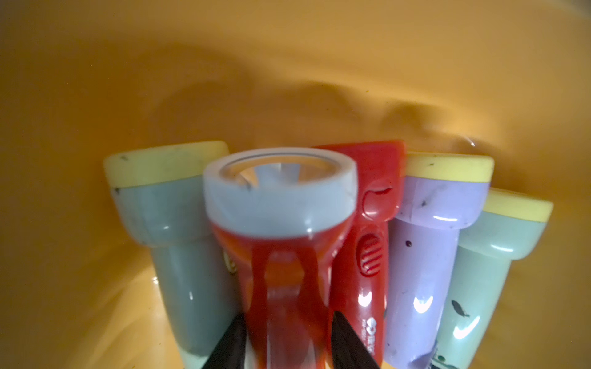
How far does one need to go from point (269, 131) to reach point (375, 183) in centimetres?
6.0

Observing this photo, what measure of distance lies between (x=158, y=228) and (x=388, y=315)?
0.122 metres

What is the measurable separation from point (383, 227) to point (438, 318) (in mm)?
71

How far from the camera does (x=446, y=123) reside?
0.125 m

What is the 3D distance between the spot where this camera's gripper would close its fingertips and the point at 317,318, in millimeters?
23

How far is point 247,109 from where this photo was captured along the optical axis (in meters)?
0.107

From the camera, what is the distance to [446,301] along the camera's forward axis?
12.7 centimetres

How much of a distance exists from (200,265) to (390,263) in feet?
0.316

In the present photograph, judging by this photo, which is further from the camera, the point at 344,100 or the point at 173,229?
the point at 344,100

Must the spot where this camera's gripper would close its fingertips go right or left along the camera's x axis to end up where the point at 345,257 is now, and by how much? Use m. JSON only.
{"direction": "right", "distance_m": 0.025}

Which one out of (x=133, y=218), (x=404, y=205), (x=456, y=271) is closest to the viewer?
(x=133, y=218)

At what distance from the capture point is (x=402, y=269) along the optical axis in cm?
11.0

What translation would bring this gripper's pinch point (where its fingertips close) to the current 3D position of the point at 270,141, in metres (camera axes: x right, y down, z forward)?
(-0.010, -0.079, 0.017)

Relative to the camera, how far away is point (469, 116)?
12.4 centimetres

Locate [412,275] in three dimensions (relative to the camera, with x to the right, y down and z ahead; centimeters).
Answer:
(6.5, 3.8, 10.8)

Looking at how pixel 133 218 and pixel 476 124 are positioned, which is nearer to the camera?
pixel 133 218

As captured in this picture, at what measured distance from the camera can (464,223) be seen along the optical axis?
0.098 m

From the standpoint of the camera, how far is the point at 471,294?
0.399 feet

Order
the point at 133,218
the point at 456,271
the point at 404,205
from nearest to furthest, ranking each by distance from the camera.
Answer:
the point at 133,218 → the point at 404,205 → the point at 456,271

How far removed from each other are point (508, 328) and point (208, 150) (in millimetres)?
200

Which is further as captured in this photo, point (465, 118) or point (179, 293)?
point (465, 118)

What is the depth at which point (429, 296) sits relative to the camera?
10.9 cm

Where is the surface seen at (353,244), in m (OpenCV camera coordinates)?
(0.028, 0.019, 0.089)

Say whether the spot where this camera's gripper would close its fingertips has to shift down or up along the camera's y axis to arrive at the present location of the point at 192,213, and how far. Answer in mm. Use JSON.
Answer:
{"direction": "up", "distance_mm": 45}

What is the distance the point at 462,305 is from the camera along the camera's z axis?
123 mm

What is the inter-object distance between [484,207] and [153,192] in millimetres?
155

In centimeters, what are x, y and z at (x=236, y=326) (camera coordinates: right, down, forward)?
(-2.1, 4.8, 8.3)
